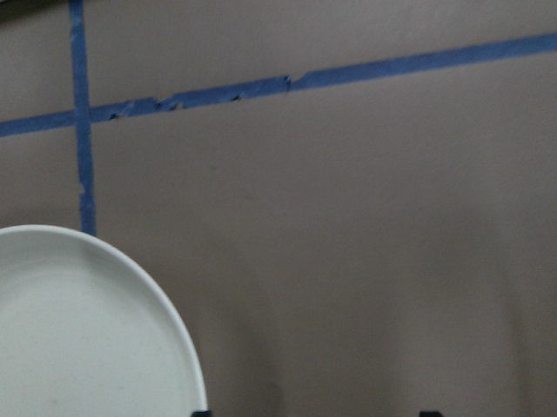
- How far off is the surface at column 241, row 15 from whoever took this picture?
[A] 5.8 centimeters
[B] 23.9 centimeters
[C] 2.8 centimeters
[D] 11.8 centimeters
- B
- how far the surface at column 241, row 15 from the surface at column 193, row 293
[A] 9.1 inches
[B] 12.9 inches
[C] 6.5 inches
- C
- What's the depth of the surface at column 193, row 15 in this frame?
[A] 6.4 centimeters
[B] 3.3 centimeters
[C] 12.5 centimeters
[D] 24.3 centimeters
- D
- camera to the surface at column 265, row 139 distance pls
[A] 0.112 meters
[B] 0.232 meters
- B
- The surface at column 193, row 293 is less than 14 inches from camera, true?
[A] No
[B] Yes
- B
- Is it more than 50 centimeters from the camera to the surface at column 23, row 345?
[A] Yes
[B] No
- B
